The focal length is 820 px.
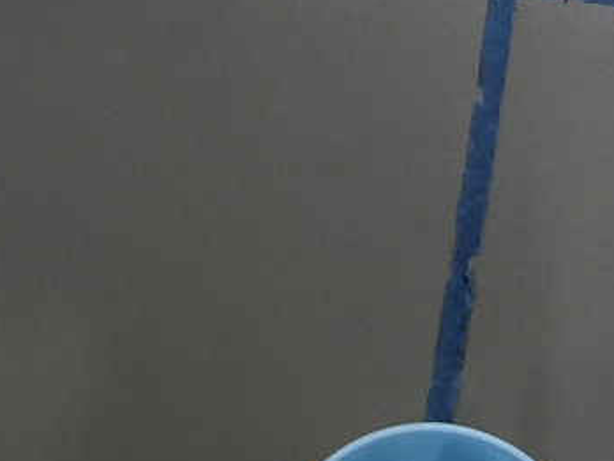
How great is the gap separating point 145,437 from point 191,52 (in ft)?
0.439

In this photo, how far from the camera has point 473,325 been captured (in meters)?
0.271

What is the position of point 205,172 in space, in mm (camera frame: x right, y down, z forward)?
(-35, -20, 289)

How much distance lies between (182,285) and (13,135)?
82 mm

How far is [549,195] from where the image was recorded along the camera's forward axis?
0.894 ft

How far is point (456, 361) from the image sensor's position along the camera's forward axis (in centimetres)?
27.0

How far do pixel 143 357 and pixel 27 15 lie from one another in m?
0.131

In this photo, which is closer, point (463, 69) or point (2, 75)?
point (463, 69)

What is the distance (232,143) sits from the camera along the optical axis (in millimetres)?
289

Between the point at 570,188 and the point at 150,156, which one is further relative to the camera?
the point at 150,156

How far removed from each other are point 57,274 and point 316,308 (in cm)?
9.0

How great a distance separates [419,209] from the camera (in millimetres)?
278

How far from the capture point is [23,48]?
0.303 m

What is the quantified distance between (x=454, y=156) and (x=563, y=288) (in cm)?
5.8

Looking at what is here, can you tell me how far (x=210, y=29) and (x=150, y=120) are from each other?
0.129 feet

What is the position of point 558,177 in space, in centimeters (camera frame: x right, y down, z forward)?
(8.6, -1.8, 27.3)

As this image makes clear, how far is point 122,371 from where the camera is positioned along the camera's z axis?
0.285m

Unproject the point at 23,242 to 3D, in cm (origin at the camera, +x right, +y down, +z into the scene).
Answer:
(-9.8, 0.4, 29.5)

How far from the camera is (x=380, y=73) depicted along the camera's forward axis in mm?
285

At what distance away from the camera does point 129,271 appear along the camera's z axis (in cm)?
28.9
